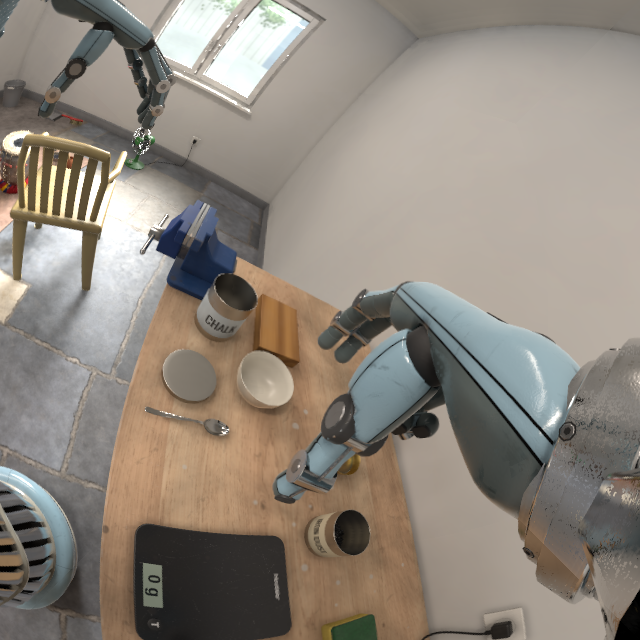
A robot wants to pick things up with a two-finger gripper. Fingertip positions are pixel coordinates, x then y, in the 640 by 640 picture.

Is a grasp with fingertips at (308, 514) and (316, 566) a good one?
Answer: No

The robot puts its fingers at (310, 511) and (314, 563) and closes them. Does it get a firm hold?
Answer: No

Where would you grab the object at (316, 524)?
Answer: [[323, 510], [330, 561]]

